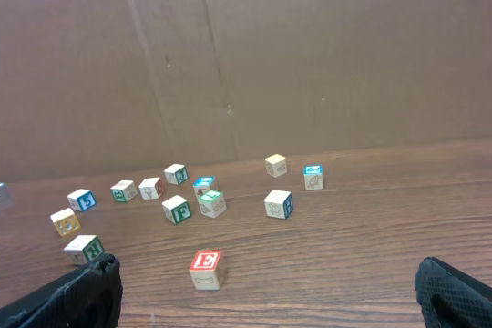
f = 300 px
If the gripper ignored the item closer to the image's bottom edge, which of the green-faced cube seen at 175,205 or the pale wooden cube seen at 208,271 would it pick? The green-faced cube
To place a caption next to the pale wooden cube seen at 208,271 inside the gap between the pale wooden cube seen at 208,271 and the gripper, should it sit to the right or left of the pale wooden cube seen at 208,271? Right
